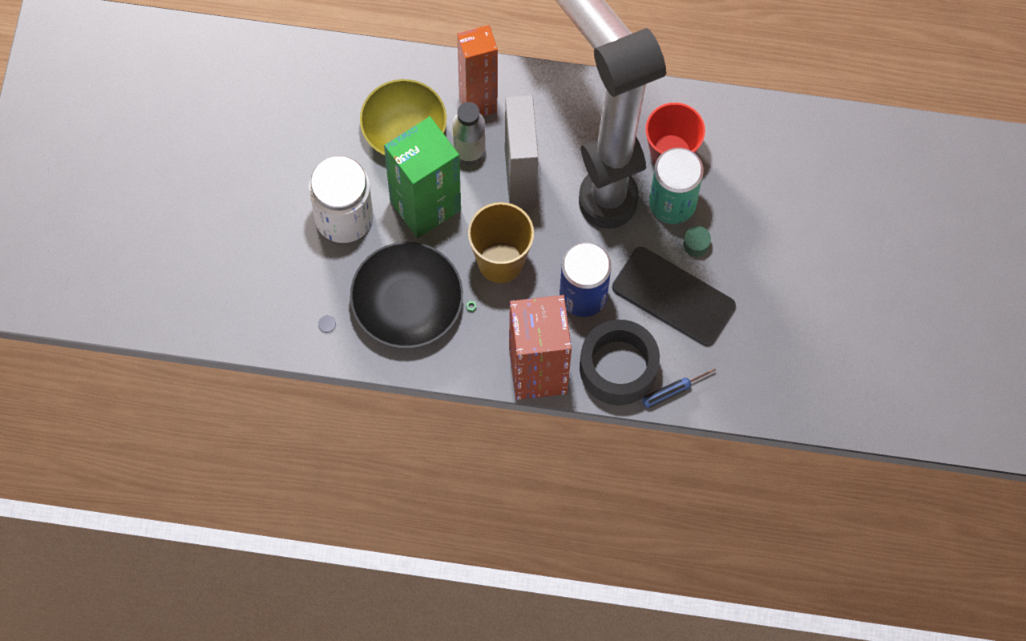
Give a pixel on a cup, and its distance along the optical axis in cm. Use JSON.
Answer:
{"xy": [674, 129], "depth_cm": 331.5}

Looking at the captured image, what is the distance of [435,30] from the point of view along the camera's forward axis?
4.361 meters

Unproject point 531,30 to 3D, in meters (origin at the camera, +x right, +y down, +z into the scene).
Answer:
(0.035, -0.536, 4.363)

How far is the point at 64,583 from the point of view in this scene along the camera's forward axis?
9.846 ft

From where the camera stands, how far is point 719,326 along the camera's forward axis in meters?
3.231

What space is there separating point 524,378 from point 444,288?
206mm

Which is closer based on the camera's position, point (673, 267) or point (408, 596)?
point (408, 596)

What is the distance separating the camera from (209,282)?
3255 millimetres

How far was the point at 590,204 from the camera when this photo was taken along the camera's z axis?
3.260 meters

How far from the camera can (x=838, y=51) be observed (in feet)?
14.285

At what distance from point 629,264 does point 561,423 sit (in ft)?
2.931

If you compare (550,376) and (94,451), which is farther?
(94,451)

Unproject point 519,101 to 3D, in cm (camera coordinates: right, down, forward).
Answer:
(0.9, -29.2, 315.2)

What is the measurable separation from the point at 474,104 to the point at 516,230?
18.1cm

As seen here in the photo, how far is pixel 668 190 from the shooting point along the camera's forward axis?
317.8 cm

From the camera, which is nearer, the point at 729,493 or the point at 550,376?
the point at 550,376

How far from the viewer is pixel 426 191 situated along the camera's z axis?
314.7 centimetres

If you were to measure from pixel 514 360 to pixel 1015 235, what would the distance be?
0.737 meters

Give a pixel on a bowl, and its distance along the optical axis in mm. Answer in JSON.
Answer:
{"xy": [406, 294], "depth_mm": 3247}
